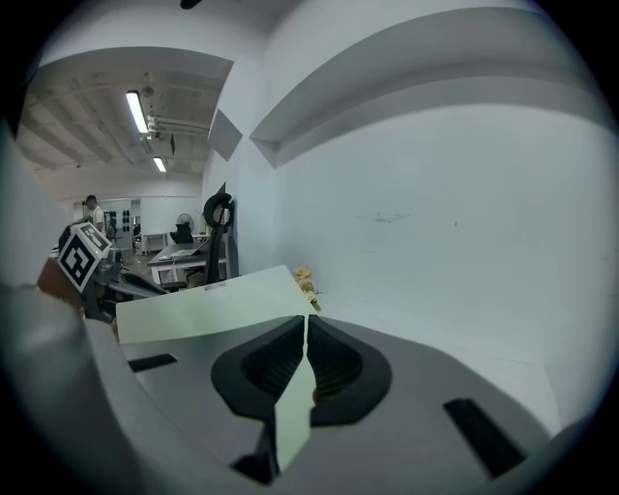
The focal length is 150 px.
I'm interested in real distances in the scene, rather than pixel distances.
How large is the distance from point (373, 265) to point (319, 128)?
55.4 centimetres

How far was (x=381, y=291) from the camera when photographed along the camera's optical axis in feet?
1.25

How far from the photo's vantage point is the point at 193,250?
1.28m

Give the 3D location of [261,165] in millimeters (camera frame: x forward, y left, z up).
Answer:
(710, 264, 422)

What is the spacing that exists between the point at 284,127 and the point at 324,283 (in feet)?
2.37

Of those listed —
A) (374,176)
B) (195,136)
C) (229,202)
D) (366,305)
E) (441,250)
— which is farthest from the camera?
(195,136)

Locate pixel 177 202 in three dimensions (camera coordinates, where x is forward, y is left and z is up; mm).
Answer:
(4263, 5004, 1566)

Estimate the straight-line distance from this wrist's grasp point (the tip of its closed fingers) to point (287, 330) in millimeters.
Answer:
23

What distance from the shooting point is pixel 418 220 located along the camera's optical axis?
30.0cm

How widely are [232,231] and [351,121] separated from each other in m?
0.76

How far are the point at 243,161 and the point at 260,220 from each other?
0.32m

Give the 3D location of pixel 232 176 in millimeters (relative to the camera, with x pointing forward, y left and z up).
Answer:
(747, 453, 394)

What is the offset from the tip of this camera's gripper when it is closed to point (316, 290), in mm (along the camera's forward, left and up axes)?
(463, -31, -133)

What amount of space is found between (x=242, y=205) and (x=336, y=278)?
0.56m

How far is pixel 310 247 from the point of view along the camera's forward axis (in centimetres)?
57.9

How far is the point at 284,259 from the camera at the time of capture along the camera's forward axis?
0.73 meters

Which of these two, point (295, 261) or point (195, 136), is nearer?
point (295, 261)

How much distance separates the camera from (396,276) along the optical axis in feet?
1.14

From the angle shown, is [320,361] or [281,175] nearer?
[320,361]

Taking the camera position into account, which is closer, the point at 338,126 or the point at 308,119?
the point at 338,126

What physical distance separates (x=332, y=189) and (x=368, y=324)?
0.46m

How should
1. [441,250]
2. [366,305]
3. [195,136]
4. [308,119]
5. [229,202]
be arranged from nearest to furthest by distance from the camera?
[441,250] < [366,305] < [308,119] < [229,202] < [195,136]

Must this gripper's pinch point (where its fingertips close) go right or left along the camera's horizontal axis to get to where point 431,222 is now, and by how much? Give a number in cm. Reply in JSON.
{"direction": "right", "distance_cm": 28.5}

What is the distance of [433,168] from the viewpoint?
25.7 cm

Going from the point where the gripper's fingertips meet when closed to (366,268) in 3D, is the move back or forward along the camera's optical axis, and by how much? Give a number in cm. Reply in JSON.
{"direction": "forward", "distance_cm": 30.6}

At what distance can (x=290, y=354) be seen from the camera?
0.09 m

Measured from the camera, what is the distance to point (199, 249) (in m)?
1.26
